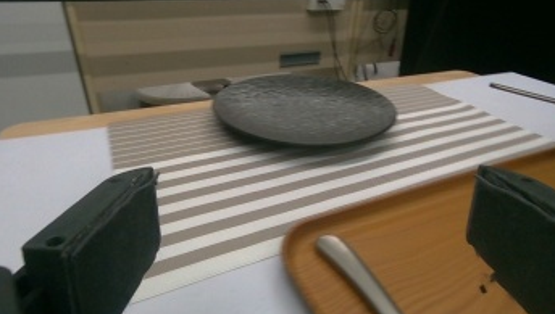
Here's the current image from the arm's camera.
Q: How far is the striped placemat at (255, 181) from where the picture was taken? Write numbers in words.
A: thirty centimetres
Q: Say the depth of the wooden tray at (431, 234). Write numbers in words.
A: twenty-four centimetres
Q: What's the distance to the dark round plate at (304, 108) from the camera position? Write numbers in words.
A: forty-three centimetres
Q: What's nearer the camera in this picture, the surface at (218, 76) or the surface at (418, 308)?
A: the surface at (418, 308)
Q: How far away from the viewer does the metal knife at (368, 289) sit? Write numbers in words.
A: nineteen centimetres
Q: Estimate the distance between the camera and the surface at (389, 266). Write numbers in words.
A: twenty-two centimetres
